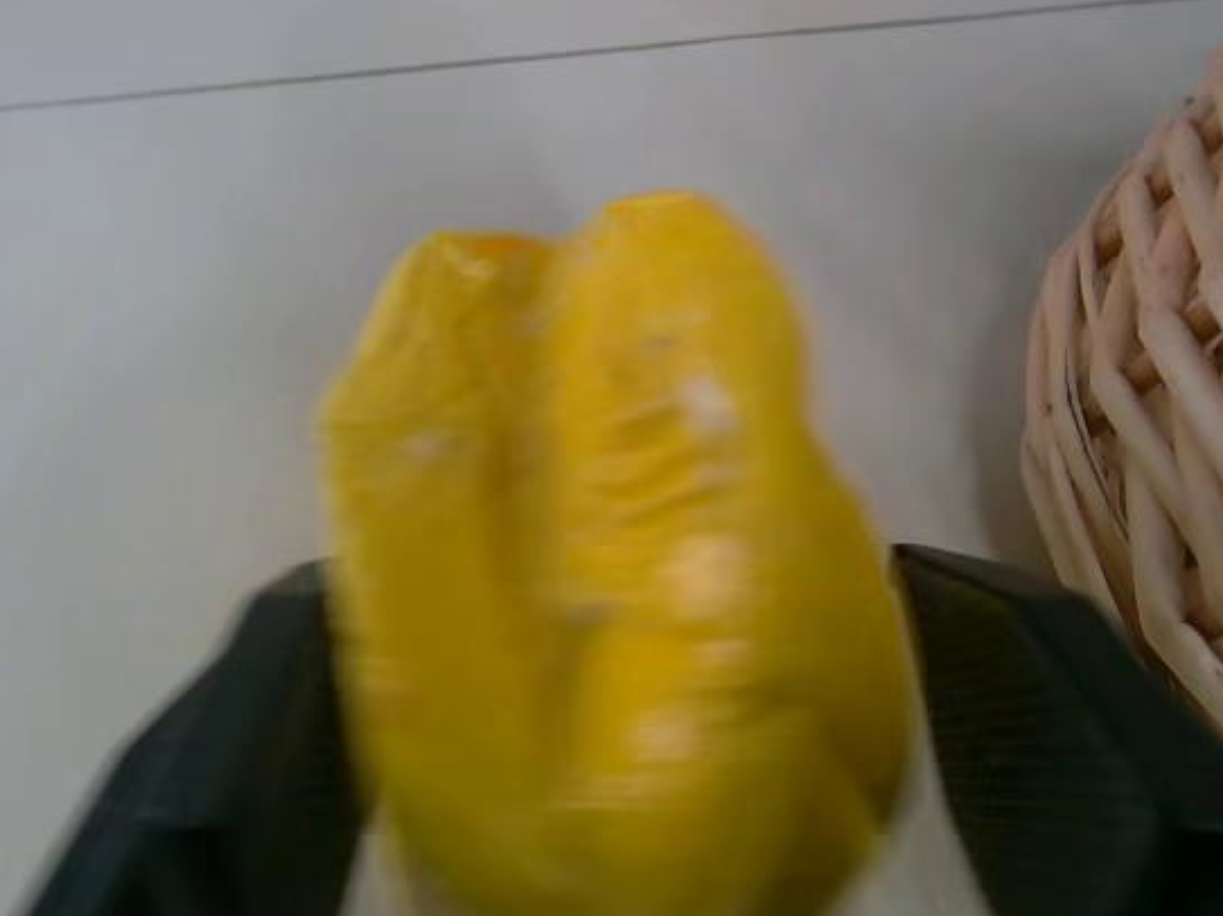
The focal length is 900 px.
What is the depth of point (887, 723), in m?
0.08
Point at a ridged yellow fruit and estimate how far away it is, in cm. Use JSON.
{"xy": [628, 662], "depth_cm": 6.7}
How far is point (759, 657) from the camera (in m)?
0.07
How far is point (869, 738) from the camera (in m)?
0.07
